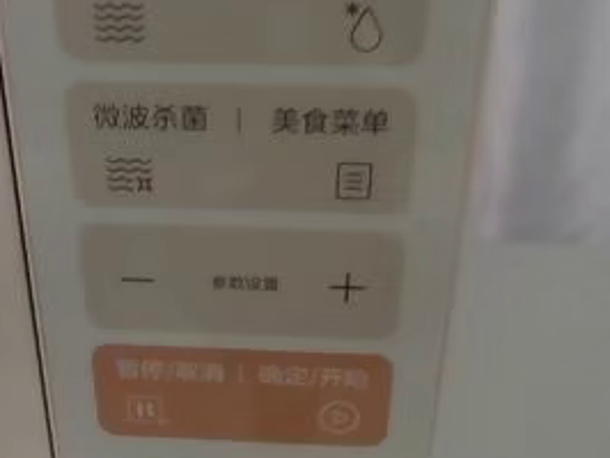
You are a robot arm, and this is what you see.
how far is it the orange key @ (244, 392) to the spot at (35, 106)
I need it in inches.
Close to 2.7 inches.

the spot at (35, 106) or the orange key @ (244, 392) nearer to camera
Pretty sure it's the spot at (35, 106).

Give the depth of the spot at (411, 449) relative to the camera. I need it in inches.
Looks like 7.2 inches.

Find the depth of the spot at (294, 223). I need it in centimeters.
The camera is 15.8 centimeters from the spot at (294, 223).

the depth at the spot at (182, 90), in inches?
Depth: 5.8 inches.

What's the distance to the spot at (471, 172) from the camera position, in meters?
0.155 meters, roughly.

